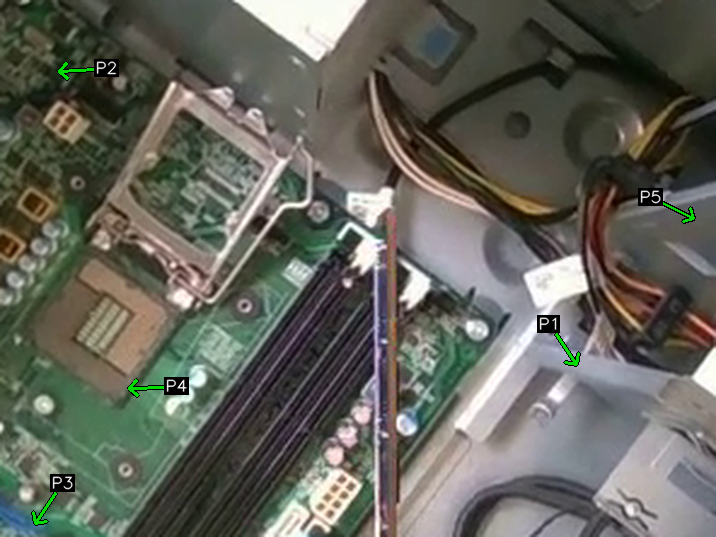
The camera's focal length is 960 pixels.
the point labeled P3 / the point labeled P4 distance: 6.2 cm
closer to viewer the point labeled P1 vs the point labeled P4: the point labeled P1
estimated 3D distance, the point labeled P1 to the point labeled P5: 5.3 cm
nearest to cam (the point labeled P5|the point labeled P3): the point labeled P5
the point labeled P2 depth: 34.5 cm
